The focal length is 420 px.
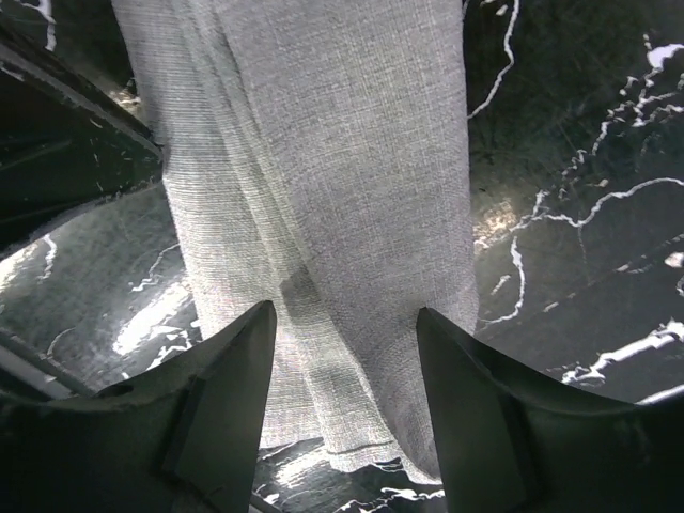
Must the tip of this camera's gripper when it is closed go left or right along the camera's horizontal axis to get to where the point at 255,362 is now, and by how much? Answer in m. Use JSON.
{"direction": "left", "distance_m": 0.024}

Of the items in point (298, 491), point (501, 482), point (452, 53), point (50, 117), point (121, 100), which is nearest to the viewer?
point (501, 482)

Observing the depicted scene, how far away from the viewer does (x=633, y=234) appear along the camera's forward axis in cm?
15.4

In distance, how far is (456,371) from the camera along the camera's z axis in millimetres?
95

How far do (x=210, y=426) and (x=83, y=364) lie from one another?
17.1 cm

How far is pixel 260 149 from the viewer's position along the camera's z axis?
123mm

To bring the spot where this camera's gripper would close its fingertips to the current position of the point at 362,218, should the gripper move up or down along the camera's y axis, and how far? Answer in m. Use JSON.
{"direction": "up", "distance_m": 0.032}

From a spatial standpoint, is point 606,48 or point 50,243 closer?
point 606,48

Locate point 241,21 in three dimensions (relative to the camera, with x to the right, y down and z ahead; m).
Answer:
(-0.028, -0.063, 0.108)

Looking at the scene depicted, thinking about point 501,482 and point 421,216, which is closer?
point 501,482

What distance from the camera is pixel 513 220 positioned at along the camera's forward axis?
155mm

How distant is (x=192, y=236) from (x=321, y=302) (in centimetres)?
5.1

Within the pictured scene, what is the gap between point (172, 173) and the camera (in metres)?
0.14

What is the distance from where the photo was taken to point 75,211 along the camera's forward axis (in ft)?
0.36

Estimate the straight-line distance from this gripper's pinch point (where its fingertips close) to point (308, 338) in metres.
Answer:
0.02

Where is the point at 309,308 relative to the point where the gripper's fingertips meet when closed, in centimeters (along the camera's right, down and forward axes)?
(-1.2, -0.2, 0.2)

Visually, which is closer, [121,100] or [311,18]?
[311,18]

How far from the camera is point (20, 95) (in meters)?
0.08

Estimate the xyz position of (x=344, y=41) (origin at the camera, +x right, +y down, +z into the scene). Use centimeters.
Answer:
(0.0, -5.7, 10.9)

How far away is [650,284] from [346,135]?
13.7cm

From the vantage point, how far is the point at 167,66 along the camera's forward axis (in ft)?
0.40

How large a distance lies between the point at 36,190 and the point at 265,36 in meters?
0.07

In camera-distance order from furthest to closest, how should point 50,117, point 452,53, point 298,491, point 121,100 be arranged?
point 298,491
point 121,100
point 452,53
point 50,117

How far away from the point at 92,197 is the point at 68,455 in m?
0.09

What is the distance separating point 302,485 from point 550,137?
9.15 inches

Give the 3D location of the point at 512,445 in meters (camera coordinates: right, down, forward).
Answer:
(0.025, 0.028, 0.063)

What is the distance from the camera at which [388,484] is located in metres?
0.25
